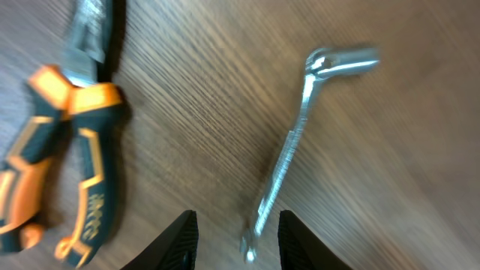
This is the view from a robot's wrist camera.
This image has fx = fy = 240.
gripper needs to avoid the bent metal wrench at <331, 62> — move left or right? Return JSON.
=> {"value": "left"}
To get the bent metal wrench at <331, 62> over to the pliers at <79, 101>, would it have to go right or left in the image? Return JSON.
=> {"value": "left"}
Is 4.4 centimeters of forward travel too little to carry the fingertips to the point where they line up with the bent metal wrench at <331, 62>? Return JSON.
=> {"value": true}
